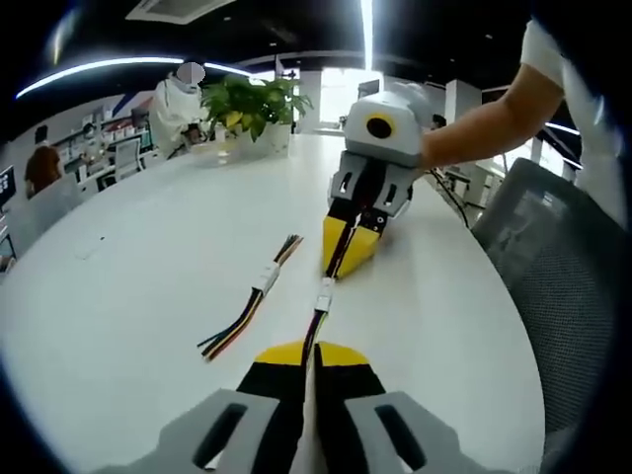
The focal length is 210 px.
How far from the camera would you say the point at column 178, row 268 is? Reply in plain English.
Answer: The camera is separated from the point at column 178, row 268 by 181mm.
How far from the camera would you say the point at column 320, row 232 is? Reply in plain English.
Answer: The camera is separated from the point at column 320, row 232 by 248mm.
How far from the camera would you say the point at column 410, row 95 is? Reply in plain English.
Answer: The camera is separated from the point at column 410, row 95 by 150mm.
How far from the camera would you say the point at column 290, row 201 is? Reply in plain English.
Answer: The camera is separated from the point at column 290, row 201 by 324mm.
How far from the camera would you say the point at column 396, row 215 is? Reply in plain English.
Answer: The camera is separated from the point at column 396, row 215 by 178mm.
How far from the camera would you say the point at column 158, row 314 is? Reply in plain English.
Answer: The camera is separated from the point at column 158, row 314 by 131mm.
